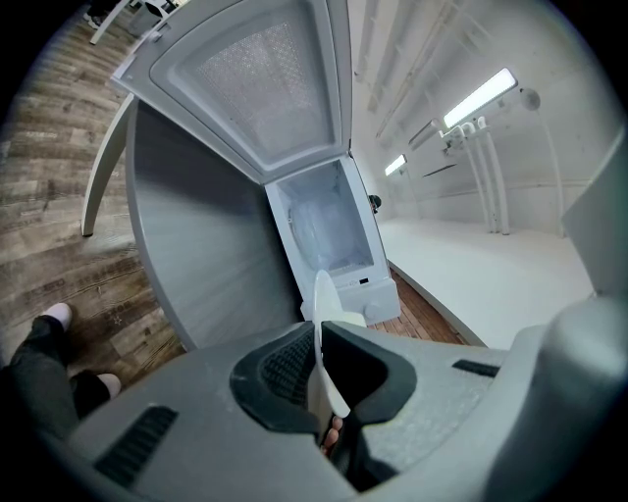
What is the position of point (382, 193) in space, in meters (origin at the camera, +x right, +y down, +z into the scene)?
(2.113, -1.735, 4.291)

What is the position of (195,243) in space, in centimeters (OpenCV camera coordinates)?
(-14.3, -0.6, 15.0)

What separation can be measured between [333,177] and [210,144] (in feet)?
1.181

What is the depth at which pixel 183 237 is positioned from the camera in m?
0.135

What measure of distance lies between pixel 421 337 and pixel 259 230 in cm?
103.1

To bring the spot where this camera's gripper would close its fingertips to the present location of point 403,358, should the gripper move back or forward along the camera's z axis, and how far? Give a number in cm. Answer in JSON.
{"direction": "back", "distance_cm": 5.5}

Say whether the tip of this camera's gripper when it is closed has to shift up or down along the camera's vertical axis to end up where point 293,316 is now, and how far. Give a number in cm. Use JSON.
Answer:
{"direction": "down", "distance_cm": 11.6}

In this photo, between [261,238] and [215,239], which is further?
[261,238]

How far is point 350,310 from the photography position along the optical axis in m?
0.339

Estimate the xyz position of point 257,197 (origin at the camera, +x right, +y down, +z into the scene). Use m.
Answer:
(-0.143, -0.128, 0.348)

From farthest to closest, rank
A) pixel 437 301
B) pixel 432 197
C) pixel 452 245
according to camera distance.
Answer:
pixel 432 197, pixel 452 245, pixel 437 301

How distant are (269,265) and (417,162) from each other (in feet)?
10.718

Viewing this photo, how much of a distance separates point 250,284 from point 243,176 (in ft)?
0.790

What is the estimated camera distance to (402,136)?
283.9cm

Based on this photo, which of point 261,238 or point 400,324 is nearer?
point 261,238

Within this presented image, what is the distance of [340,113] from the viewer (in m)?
0.202

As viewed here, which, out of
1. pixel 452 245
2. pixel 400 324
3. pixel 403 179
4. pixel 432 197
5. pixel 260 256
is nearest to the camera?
pixel 260 256

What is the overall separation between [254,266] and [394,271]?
1.628 m

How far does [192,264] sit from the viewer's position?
0.139 metres

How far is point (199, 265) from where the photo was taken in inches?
5.84

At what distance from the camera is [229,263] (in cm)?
19.9

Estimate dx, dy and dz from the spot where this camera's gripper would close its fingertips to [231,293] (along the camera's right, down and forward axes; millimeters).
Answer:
(-123, 9, 75)

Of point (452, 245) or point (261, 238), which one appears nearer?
point (261, 238)

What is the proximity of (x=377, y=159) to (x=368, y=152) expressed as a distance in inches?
13.84

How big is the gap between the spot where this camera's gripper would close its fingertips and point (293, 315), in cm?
27.5

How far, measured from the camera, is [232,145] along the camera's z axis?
0.206m

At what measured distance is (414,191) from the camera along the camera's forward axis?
3.121 meters
